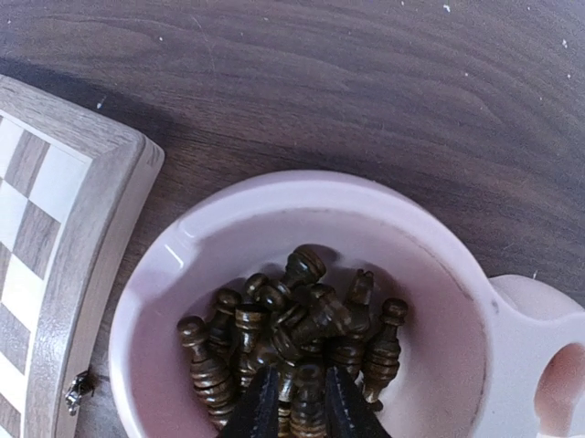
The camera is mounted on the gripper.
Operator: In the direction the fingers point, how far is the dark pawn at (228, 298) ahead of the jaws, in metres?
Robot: About 0.032 m.
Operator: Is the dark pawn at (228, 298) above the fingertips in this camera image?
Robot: Yep.
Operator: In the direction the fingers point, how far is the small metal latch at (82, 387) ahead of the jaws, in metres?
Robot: About 0.013 m.
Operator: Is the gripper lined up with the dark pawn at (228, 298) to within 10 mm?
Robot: Nope.
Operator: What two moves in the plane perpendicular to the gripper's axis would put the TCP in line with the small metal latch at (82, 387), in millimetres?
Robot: Left 119 mm; down 48 mm.
